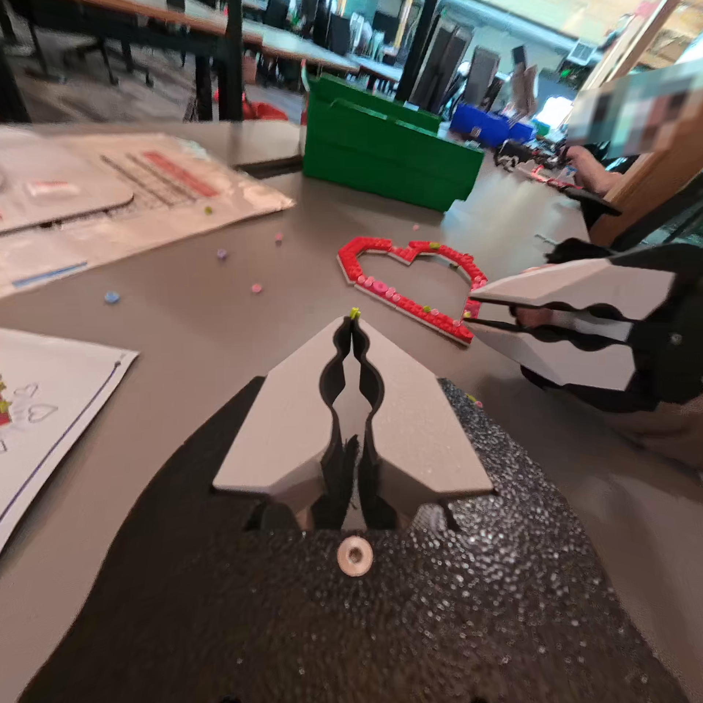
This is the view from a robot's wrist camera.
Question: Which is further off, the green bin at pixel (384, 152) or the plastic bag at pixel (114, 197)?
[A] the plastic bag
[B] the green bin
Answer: B

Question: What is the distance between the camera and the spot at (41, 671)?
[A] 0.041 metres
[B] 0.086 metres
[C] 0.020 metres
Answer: A

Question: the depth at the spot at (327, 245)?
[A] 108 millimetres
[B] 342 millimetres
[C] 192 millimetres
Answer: B

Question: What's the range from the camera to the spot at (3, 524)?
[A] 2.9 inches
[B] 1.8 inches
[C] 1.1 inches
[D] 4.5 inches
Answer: D

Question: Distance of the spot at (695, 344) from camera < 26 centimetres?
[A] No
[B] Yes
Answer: B

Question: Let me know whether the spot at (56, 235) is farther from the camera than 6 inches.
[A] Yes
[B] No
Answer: A

